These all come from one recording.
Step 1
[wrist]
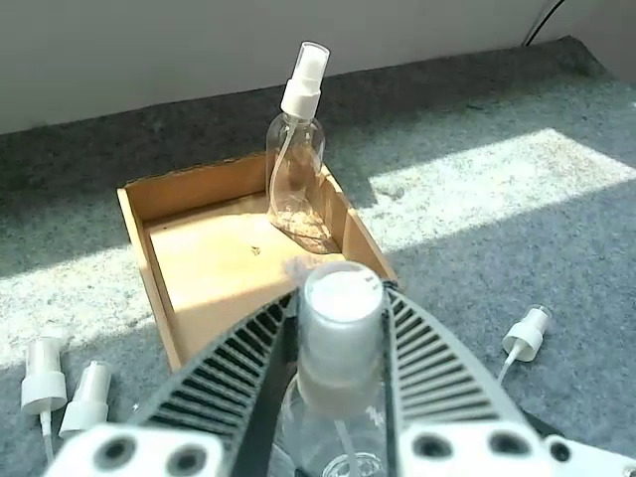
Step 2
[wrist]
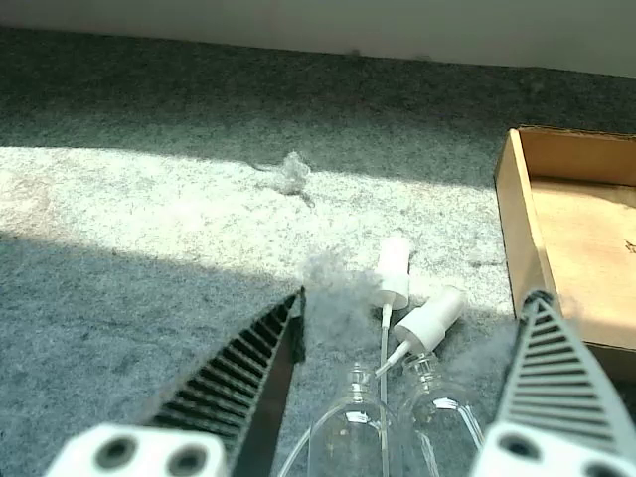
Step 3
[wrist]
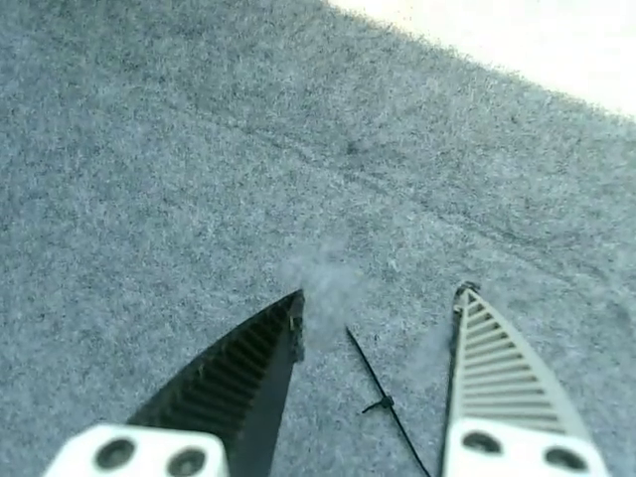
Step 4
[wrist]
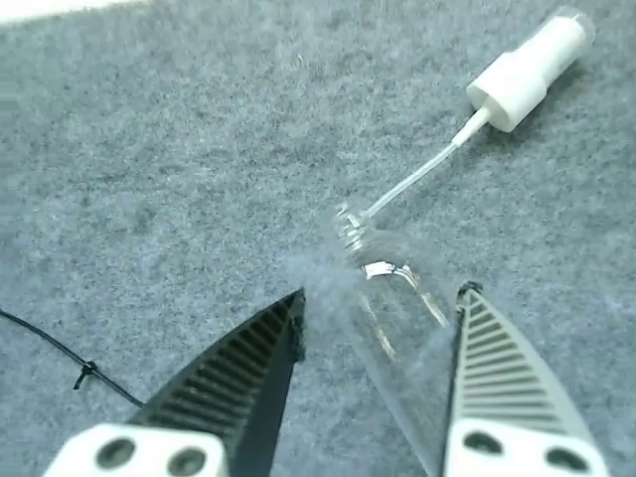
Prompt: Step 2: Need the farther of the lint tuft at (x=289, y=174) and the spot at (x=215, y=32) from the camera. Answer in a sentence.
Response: For the lint tuft at (x=289, y=174) versus the spot at (x=215, y=32), the deeper object is the spot at (x=215, y=32).

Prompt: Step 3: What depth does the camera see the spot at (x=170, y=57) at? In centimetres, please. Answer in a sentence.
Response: The image puts the spot at (x=170, y=57) at a depth of 23.5 centimetres.

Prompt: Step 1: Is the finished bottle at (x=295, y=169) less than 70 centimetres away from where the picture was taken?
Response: yes

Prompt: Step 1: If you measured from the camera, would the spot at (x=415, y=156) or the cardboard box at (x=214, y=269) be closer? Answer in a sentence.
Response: For the spot at (x=415, y=156) versus the cardboard box at (x=214, y=269), closer to the camera is the cardboard box at (x=214, y=269).

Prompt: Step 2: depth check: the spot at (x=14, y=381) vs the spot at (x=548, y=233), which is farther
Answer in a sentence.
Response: Between the spot at (x=14, y=381) and the spot at (x=548, y=233), the greater distance from the camera belongs to the spot at (x=548, y=233).

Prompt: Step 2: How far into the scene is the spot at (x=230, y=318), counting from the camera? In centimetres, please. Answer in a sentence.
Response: The camera sees the spot at (x=230, y=318) at a depth of 25.9 centimetres.

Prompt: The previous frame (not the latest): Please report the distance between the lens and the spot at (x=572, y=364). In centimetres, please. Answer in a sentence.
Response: The camera is separated from the spot at (x=572, y=364) by 17.8 centimetres.

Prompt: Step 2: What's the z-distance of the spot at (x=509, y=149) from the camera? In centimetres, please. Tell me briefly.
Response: The spot at (x=509, y=149) is at a depth of 29.2 centimetres.

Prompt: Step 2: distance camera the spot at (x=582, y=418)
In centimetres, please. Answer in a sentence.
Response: The spot at (x=582, y=418) lies at roughly 7.8 centimetres from the camera.

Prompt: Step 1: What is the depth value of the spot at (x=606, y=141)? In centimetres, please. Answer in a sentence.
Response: The distance from the camera to the spot at (x=606, y=141) is 49.6 centimetres.

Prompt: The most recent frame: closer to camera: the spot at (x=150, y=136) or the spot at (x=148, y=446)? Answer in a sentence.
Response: Out of the spot at (x=150, y=136) and the spot at (x=148, y=446), closest to the camera is the spot at (x=148, y=446).

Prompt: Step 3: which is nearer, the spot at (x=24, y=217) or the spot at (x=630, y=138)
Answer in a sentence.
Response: Between the spot at (x=24, y=217) and the spot at (x=630, y=138), the lens is nearest to the spot at (x=630, y=138).

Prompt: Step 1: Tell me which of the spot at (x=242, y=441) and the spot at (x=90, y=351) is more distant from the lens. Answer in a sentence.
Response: Checking the spot at (x=242, y=441) against the spot at (x=90, y=351), the farther from the camera turns out to be the spot at (x=90, y=351).

